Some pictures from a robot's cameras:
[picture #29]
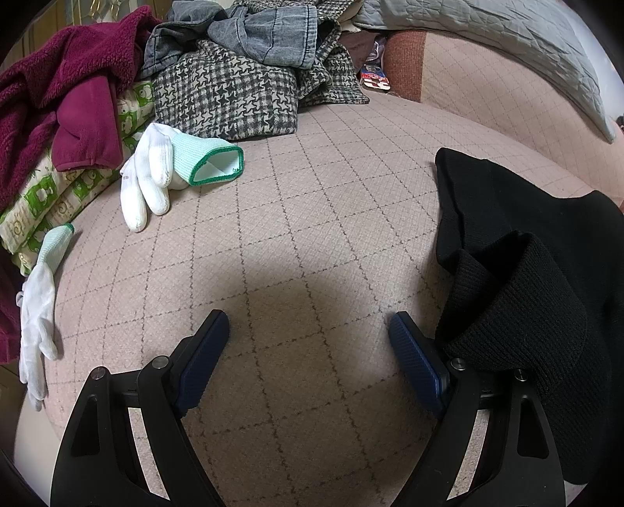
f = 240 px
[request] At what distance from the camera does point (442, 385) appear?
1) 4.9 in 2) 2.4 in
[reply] 2) 2.4 in
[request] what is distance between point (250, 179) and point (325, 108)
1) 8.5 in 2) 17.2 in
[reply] 1) 8.5 in
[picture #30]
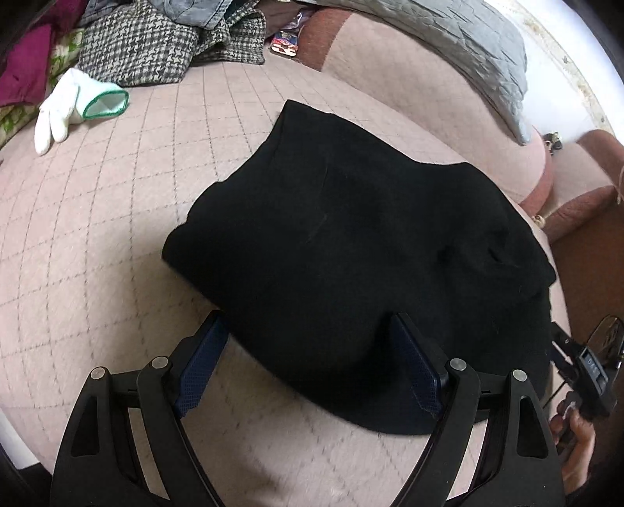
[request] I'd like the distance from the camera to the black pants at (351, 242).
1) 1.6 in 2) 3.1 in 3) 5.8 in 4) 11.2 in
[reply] 3) 5.8 in
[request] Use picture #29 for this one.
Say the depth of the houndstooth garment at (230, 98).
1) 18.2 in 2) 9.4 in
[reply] 2) 9.4 in
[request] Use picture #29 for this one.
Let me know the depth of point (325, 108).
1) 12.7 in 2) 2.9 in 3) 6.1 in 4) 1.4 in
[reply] 1) 12.7 in
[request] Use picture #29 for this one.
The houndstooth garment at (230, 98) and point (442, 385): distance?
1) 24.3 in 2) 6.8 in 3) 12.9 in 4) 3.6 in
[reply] 3) 12.9 in
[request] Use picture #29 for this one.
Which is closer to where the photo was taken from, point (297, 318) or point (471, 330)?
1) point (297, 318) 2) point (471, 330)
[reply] 2) point (471, 330)
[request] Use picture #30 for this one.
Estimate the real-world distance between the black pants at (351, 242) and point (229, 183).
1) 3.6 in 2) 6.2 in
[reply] 1) 3.6 in
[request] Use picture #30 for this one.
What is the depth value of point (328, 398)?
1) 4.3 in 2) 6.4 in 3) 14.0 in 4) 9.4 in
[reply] 1) 4.3 in
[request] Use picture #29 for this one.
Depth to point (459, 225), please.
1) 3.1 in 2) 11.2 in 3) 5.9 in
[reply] 3) 5.9 in
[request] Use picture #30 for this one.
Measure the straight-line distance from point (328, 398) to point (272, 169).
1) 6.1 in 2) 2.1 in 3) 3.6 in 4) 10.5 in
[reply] 1) 6.1 in
